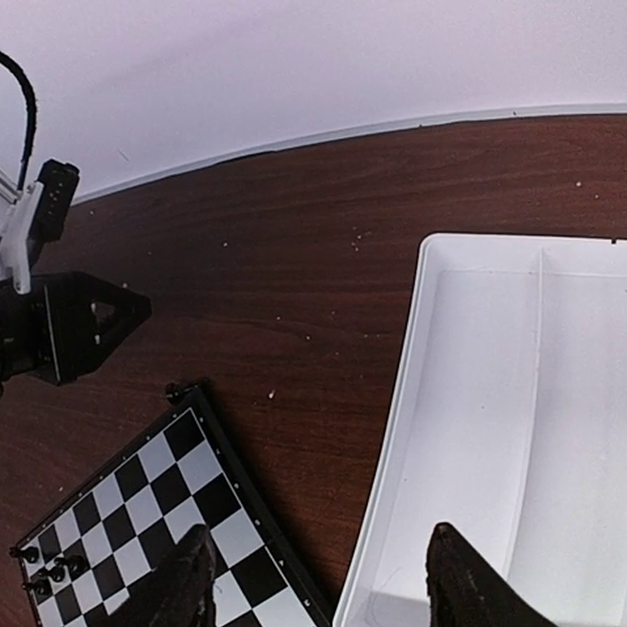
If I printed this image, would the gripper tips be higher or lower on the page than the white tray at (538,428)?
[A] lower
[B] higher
[A]
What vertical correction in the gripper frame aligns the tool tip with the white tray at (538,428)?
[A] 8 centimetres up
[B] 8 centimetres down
[B]
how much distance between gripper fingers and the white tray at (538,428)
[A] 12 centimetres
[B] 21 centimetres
[B]
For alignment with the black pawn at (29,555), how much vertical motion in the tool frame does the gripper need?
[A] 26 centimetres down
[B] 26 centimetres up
[A]
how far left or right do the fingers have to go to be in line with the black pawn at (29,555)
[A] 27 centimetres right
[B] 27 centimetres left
[B]
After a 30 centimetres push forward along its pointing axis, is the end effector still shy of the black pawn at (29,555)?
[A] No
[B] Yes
[A]
